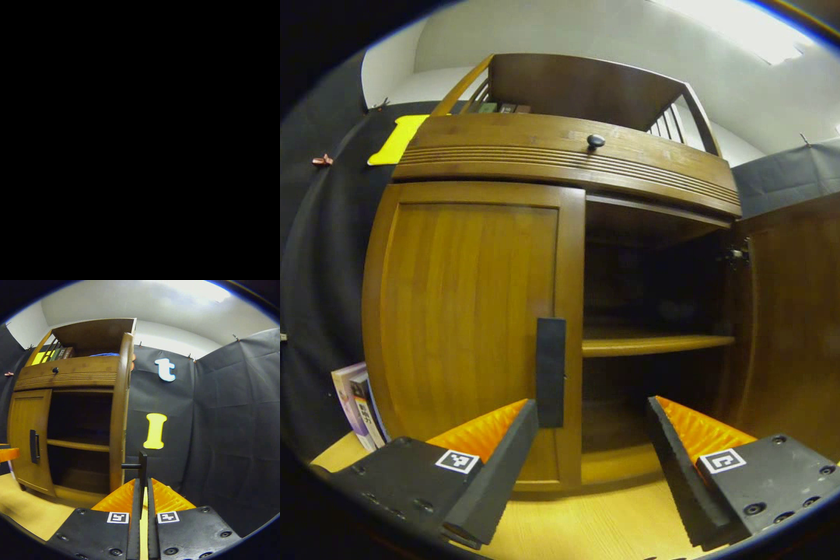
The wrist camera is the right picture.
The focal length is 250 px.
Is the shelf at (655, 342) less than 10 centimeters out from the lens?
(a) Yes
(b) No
(b) No
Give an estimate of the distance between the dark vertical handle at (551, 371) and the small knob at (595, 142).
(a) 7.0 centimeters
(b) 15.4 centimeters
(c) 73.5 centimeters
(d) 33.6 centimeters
(d) 33.6 centimeters
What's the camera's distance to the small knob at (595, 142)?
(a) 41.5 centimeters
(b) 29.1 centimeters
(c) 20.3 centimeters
(b) 29.1 centimeters
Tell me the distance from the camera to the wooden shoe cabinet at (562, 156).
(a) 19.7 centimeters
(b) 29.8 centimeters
(b) 29.8 centimeters
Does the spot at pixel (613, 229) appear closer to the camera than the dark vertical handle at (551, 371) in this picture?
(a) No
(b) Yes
(a) No
